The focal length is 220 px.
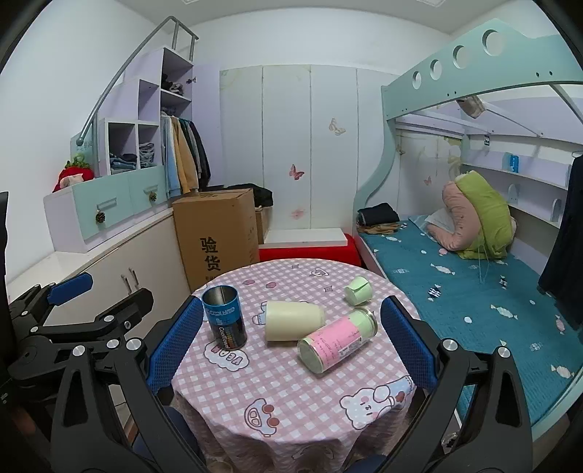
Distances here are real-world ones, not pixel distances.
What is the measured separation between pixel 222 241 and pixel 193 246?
8.10 inches

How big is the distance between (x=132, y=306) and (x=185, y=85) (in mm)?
2067

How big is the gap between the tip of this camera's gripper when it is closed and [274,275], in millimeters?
523

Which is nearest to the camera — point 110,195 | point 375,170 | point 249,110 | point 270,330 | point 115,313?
point 115,313

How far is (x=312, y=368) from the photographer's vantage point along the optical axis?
317 millimetres

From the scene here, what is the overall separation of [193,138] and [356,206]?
145.1cm

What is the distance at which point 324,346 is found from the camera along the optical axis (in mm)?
306

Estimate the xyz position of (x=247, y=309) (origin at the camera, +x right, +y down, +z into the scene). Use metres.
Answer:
(-0.103, 0.175, 0.497)

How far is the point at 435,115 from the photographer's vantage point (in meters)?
1.215

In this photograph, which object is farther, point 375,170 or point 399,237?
point 375,170

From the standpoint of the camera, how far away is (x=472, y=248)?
114.2 centimetres

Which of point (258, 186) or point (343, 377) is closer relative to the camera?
point (343, 377)

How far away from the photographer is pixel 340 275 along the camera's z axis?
2.037 feet

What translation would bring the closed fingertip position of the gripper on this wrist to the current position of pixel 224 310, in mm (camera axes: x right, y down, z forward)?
(-112, 88, 209)

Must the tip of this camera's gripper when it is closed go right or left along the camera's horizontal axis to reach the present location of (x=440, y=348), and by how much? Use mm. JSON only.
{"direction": "right", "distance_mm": 57}

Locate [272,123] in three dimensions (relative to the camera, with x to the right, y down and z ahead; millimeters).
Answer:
(-165, -913, 1679)

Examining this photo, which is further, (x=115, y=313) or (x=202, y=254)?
(x=202, y=254)

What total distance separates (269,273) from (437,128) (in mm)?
1989

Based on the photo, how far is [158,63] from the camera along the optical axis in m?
0.956

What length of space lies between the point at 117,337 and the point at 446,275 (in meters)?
1.364

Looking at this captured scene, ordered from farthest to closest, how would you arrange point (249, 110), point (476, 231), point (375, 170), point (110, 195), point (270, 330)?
point (375, 170) → point (249, 110) → point (476, 231) → point (110, 195) → point (270, 330)

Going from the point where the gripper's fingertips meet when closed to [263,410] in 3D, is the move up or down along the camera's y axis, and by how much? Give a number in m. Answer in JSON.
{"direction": "down", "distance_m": 0.223}

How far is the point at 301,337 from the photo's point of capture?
37.3cm

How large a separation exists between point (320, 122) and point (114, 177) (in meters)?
1.532

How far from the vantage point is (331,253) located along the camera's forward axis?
5.346ft

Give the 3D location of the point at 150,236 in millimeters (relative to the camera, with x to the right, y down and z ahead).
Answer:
(-745, 10, 1007)

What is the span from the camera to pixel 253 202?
147.3cm
